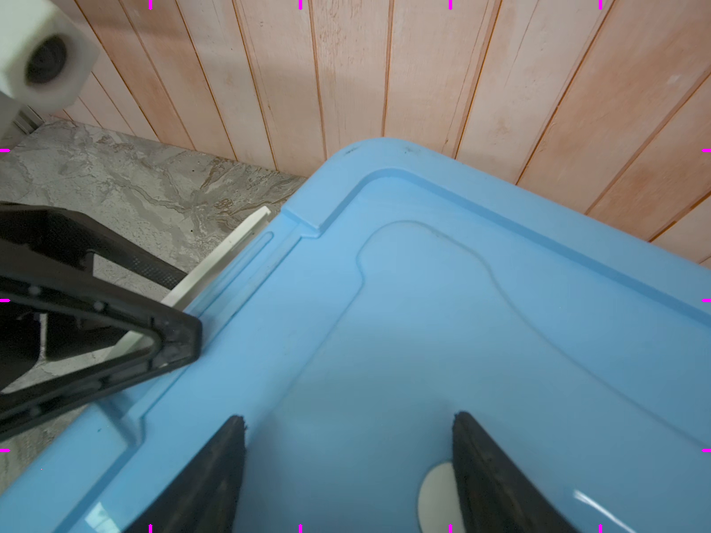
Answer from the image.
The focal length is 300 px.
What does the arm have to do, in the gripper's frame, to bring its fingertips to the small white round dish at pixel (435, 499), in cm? 2.7 centimeters right; 1.1 centimeters down; 1.3 centimeters back.
